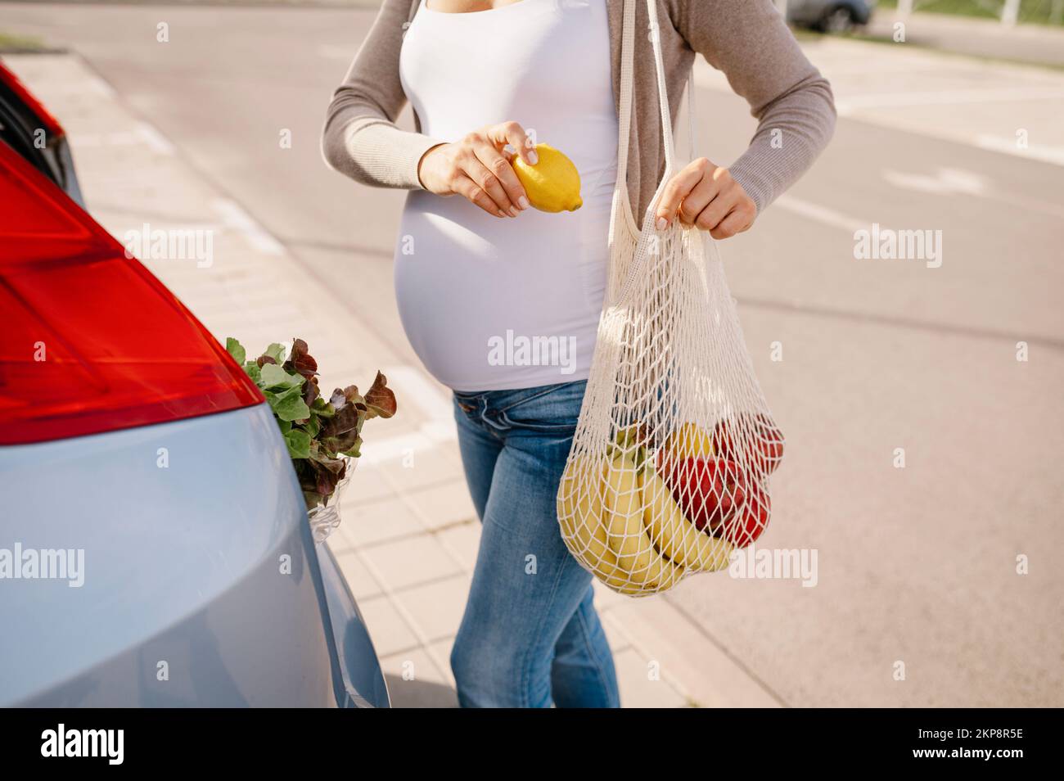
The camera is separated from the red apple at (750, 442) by one hundred sixty-one centimetres.
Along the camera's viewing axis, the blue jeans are one hundred sixty-six centimetres out.
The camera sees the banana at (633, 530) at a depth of one hundred fifty-four centimetres.
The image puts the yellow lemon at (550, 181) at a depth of one hundred forty-six centimetres.
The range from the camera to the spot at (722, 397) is one hundred fifty-nine centimetres.
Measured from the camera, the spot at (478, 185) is one hundred forty-nine centimetres away.
